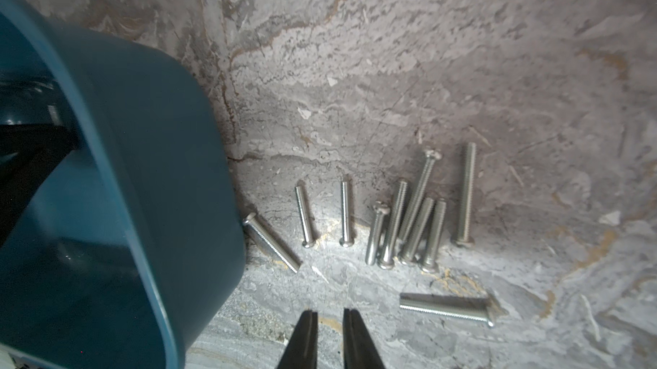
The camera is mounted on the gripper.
In this image, the storage box at (150, 159) sits on the gripper's left.
The along-axis distance from the fingertips to the storage box at (150, 159) works out to 0.02 m.
